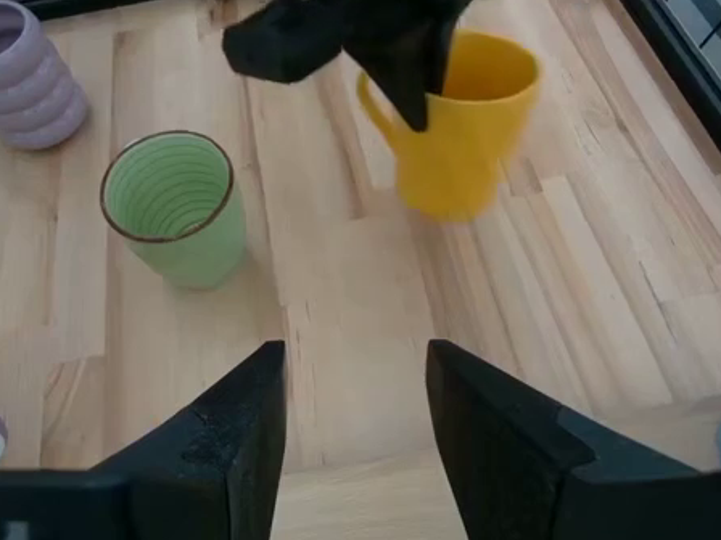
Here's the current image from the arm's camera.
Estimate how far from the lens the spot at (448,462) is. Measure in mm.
95 mm
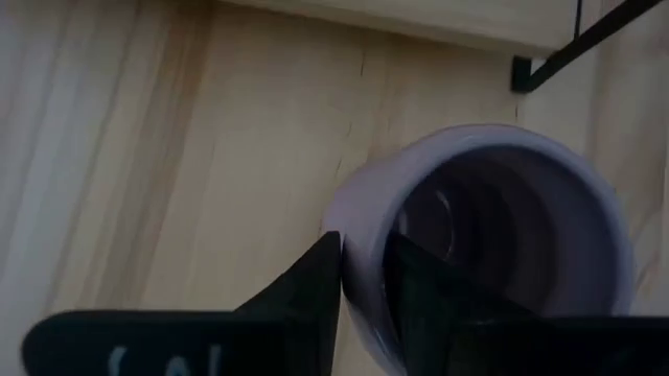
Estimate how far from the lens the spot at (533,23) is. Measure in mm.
174 mm
